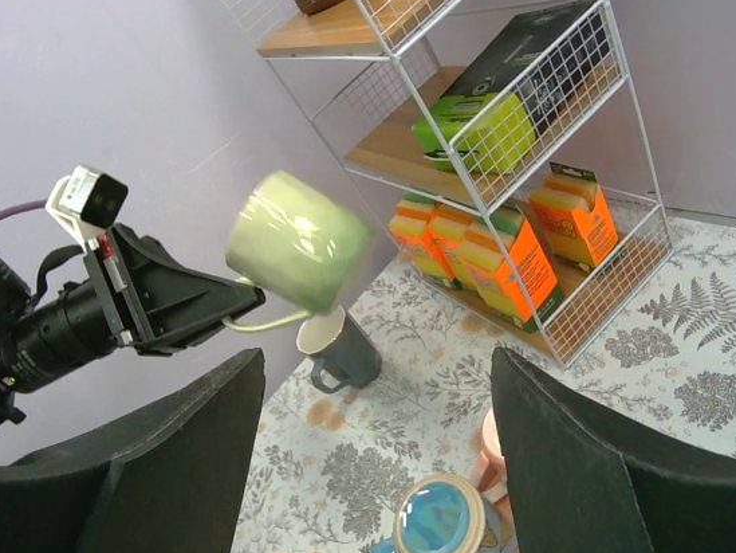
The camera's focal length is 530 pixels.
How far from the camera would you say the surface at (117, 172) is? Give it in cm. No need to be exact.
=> 71 cm
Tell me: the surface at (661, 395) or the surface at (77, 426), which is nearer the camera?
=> the surface at (661, 395)
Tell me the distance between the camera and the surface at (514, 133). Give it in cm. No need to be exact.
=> 45 cm
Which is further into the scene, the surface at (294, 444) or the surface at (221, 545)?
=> the surface at (294, 444)
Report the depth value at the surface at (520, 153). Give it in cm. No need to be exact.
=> 46 cm
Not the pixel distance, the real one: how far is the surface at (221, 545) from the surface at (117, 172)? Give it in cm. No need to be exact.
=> 70 cm
